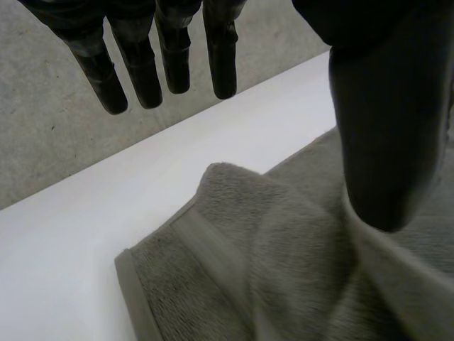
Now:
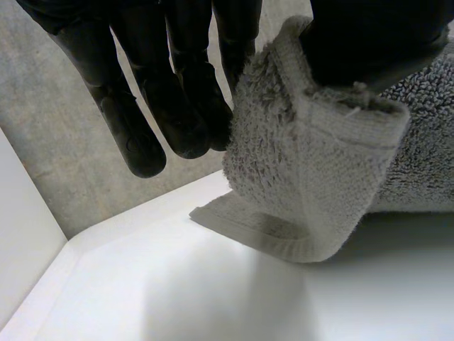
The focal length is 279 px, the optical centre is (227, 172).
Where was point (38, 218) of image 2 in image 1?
out of view
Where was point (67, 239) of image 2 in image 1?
out of view
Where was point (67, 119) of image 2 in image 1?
out of view
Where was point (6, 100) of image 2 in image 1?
out of view
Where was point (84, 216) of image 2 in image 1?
out of view
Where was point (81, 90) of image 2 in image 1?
out of view
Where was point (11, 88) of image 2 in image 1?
out of view
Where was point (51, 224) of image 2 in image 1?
out of view
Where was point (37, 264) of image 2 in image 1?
out of view
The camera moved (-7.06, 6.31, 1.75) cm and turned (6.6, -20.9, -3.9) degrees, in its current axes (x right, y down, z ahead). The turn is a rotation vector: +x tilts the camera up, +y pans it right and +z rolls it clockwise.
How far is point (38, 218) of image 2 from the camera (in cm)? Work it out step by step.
In image 1: out of view, so can't triangulate
Estimated depth ≈ 51.4 cm
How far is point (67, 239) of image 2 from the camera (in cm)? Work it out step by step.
In image 1: out of view, so can't triangulate
Estimated depth ≈ 58.9 cm
